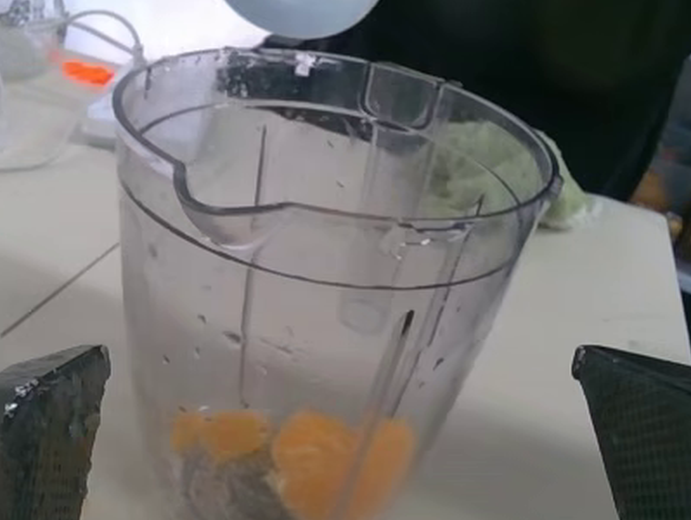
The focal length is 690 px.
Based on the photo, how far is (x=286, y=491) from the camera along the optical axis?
0.22 meters

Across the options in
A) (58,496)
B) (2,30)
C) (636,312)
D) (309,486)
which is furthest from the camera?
(2,30)

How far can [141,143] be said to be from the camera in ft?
0.53

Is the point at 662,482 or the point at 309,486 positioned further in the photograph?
the point at 309,486

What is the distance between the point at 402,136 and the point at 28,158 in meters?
0.39

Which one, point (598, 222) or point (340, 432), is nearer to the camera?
point (340, 432)

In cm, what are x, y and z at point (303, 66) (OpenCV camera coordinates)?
(-1.6, -7.0, 25.3)

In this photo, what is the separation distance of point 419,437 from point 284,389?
6.1 cm

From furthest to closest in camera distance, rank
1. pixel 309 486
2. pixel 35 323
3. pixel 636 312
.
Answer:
pixel 636 312 → pixel 35 323 → pixel 309 486

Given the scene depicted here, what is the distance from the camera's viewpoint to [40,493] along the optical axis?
68mm

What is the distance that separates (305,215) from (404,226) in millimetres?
23

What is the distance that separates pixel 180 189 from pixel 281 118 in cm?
11.1

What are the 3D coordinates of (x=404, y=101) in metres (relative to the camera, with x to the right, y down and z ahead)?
(0.020, -0.056, 0.251)

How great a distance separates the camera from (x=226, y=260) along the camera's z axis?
0.526ft

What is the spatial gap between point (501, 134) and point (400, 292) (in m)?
0.08

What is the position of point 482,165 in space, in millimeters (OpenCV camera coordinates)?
(44, -30, 229)

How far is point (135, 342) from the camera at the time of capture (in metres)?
0.20

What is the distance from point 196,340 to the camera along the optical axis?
0.585 ft

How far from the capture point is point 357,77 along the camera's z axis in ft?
0.83

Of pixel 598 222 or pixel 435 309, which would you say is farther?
pixel 598 222

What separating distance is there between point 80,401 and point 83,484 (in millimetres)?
11

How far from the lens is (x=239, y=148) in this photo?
10.16 inches

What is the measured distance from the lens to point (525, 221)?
180mm
